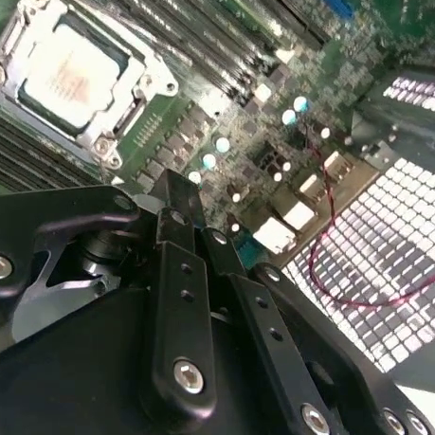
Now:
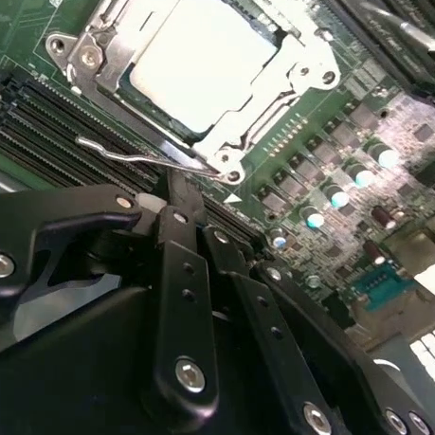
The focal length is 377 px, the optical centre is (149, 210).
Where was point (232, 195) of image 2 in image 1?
[116, 178]
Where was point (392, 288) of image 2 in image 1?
[253, 254]
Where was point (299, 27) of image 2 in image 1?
[141, 52]
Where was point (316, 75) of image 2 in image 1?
[158, 85]
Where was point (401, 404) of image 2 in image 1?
on the gripper
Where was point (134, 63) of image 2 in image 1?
[27, 78]
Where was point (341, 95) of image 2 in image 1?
[183, 100]
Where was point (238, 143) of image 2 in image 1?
[112, 136]
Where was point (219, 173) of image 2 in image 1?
[102, 160]
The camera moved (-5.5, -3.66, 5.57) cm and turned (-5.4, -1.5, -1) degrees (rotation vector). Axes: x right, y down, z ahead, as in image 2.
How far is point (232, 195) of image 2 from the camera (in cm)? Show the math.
In image 1: (116, 178)
Lens distortion: small
Corrected for the turn = (116, 178) rotated by (5.4, 1.5, 1) degrees = (126, 141)
Shift in x = 126 - 232 = -106 px
Pixels from centre = 126 - 149 = -23 px
Depth = (focal length × move right - pixels from centre × move ahead) / shift = (377 × (-5.5) - (-23) × 5.57) / (-106) = (-2073.5 - (-128.11)) / (-106) = -1945.39 / (-106) = 18.4 cm
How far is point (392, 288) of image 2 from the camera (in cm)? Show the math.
In image 1: (253, 254)
Lens distortion: small
Corrected for the turn = (253, 254) rotated by (5.4, 1.5, 1) degrees = (262, 220)
Shift in x = 262 - 392 = -130 px
Pixels from centre = 262 - 149 = 113 px
Depth = (focal length × move right - pixels from centre × move ahead) / shift = (377 × (-5.5) - 113 × 5.57) / (-130) = (-2073.5 - 629.41) / (-130) = -2702.91 / (-130) = 20.8 cm
